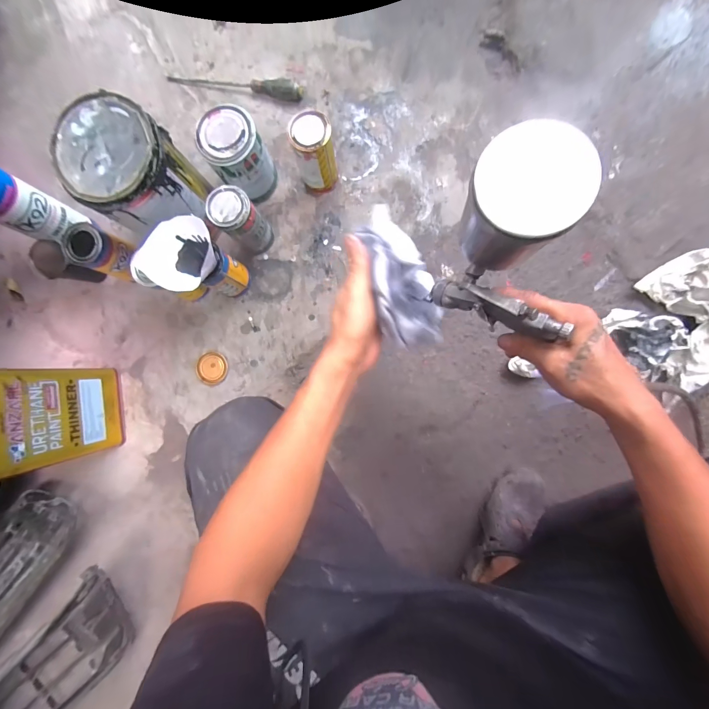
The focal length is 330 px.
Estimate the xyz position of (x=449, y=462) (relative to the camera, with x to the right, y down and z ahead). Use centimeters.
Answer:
(18.9, 21.6, 65.9)

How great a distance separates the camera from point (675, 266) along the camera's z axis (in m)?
0.60

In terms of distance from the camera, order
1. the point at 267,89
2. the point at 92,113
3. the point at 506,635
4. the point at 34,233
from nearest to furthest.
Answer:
1. the point at 506,635
2. the point at 92,113
3. the point at 34,233
4. the point at 267,89

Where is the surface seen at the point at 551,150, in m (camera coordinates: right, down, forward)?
(0.134, -0.138, 0.224)

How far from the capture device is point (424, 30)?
665 millimetres

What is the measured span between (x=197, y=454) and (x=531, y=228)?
0.39 meters

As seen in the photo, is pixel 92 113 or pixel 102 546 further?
pixel 102 546

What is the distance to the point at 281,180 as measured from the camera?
0.68m

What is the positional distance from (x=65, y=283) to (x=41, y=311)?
0.278 feet

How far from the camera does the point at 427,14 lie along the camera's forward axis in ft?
2.19

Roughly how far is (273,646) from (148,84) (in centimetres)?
101.3

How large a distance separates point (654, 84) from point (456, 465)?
2.707 feet

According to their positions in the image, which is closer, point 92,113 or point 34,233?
point 92,113

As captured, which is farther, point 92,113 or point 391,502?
point 391,502

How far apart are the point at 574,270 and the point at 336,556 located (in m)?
0.65

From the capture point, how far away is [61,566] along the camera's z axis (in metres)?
0.69

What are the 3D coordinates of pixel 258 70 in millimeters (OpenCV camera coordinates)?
(-199, -591, 686)

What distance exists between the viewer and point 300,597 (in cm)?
35.2

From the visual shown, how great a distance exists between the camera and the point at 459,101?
653 mm

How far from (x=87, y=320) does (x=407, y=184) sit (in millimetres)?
723

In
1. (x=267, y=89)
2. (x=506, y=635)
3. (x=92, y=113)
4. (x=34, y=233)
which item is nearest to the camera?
(x=506, y=635)

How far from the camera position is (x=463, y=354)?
2.141 ft

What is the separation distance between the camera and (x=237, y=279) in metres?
0.61
